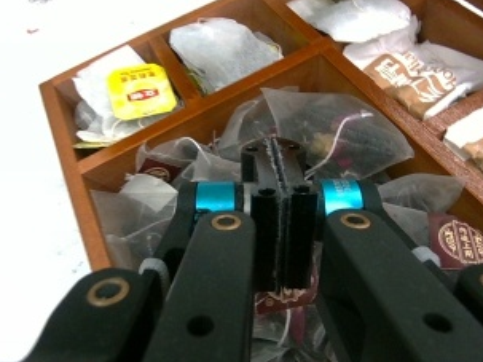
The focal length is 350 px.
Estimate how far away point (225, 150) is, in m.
0.14
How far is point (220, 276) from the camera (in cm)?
6.2
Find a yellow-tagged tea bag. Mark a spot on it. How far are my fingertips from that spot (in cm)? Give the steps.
Where the fingertips would meet: pixel (269, 214), depth ≈ 11.2 cm
Yellow-tagged tea bag: pixel (142, 96), depth ≈ 15.8 cm
Forward = object depth - fingertip depth = 15.8 - 11.2 = 4.6 cm
Right of the fingertips ≈ -5.4 cm
Down from the fingertips ≈ -5.1 cm
Total distance = √(forward² + right² + down²) = √(4.6² + (-5.4)² + (-5.1)²) = 8.7 cm
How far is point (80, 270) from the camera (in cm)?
17.8
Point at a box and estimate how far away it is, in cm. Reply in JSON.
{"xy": [313, 67], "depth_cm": 15.7}
